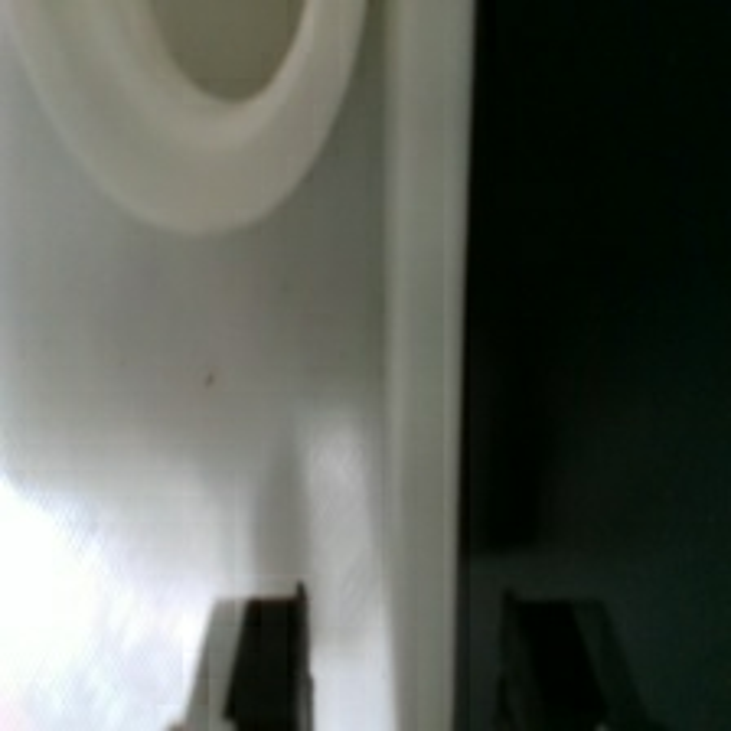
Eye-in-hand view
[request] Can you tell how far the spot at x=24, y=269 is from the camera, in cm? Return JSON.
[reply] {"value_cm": 7.7}
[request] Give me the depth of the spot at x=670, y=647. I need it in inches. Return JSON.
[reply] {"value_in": 3.9}
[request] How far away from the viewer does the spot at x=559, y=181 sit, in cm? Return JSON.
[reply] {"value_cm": 8.0}
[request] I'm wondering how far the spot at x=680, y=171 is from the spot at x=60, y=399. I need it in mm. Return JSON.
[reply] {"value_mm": 99}
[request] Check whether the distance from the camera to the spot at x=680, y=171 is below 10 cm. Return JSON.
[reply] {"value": true}
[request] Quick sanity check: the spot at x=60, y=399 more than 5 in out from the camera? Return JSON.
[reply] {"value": false}
